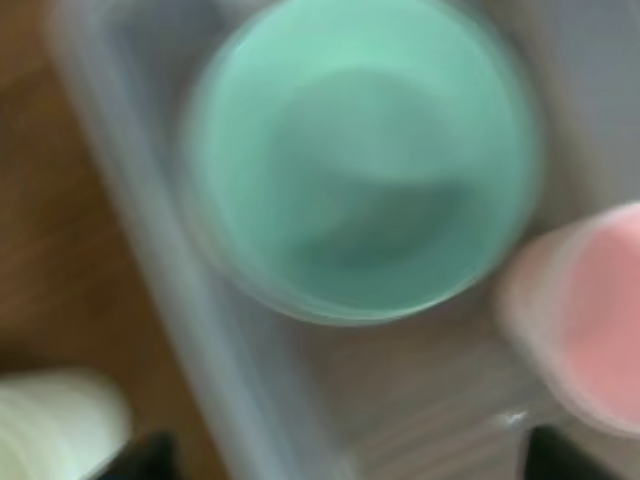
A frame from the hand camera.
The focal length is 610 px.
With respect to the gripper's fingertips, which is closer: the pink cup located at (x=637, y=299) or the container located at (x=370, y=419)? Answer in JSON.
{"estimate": "pink cup"}
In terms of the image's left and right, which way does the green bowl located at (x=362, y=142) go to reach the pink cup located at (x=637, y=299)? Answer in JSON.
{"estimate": "right"}
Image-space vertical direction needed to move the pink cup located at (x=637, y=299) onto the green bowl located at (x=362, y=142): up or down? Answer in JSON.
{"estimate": "up"}
